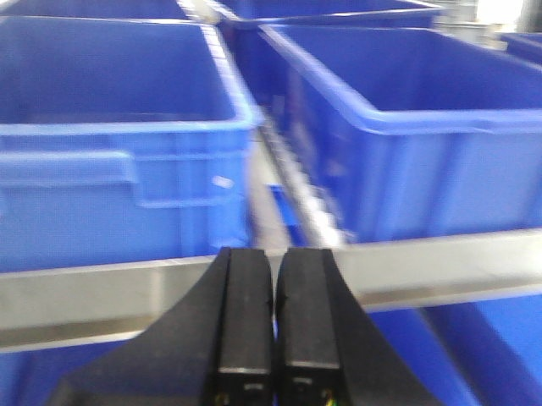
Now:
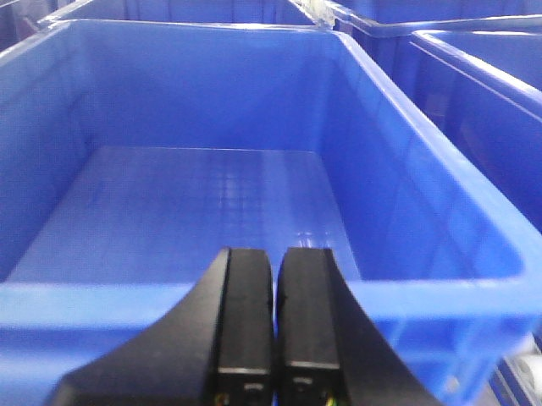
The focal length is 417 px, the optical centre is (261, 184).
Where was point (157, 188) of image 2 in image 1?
hidden
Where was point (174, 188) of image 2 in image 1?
hidden
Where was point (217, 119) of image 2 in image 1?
[122, 90]
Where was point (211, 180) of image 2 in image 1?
hidden
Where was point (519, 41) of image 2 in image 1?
[336, 32]
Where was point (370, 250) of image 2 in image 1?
hidden
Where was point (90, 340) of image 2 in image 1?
[42, 144]
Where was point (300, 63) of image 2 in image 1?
[180, 47]
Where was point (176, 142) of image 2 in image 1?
[92, 109]
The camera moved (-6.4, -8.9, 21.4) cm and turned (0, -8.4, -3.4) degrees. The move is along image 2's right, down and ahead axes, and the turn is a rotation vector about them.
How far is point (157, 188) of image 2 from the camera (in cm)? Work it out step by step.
In image 1: hidden, so can't triangulate
Depth by eye ≈ 47.3 cm
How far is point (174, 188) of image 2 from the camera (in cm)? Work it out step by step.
In image 1: hidden, so can't triangulate
Depth by eye ≈ 47.5 cm
